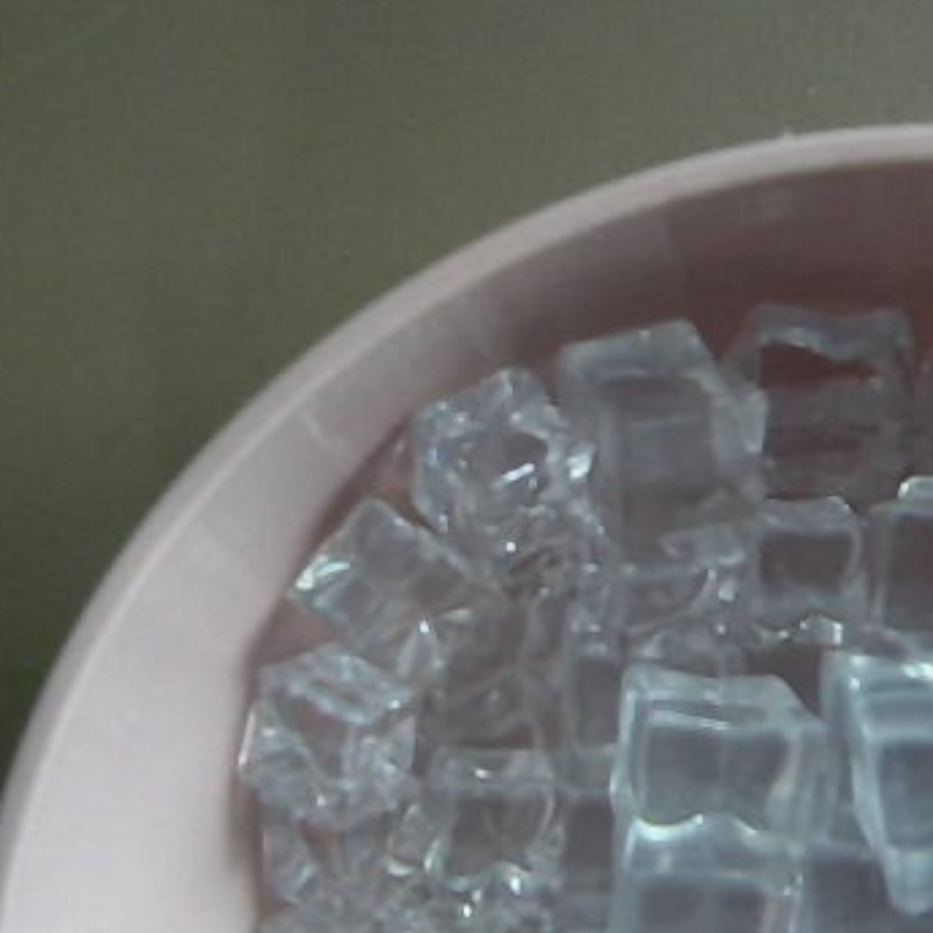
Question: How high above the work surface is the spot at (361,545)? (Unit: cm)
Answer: 5.4

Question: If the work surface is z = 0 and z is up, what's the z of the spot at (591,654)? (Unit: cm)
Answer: 5.2

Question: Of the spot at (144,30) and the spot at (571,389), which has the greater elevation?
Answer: spot at (571,389)

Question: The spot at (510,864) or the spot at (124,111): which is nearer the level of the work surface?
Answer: spot at (124,111)

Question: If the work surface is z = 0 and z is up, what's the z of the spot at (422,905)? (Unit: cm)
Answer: 5.0

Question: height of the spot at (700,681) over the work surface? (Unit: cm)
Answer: 5.5

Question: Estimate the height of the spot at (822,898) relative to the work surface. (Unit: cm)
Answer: 6.0

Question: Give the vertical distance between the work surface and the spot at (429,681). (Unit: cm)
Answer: 5.0

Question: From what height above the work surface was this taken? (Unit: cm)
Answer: 22.3

